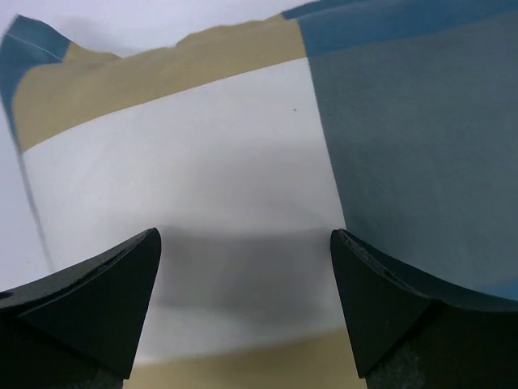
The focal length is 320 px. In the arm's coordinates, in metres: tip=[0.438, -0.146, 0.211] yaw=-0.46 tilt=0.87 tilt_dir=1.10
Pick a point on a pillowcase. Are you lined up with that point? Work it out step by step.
Pillowcase: pixel (247, 139)
Where the gripper would land, going straight down: (246, 232)
Offset right in the image ≈ 0.000 m
Offset up in the image ≈ 0.046 m
Image right, in the arm's axes = (cos(yaw), sin(yaw)) = (cos(-0.46), sin(-0.46)) = (0.896, -0.444)
Image up, in the arm's axes = (-sin(yaw), cos(yaw)) = (0.444, 0.896)
Move = offset right × image right + offset up × image up = 0.000 × (0.896, -0.444) + 0.046 × (0.444, 0.896) = (0.020, 0.041) m
New position = tip + move = (0.438, -0.146) + (0.020, 0.041) = (0.458, -0.105) m
Distance to move = √(0.020² + 0.041²) = 0.046 m
Lined up (within 0.02 m)? 0.046 ≥ 0.02, so no
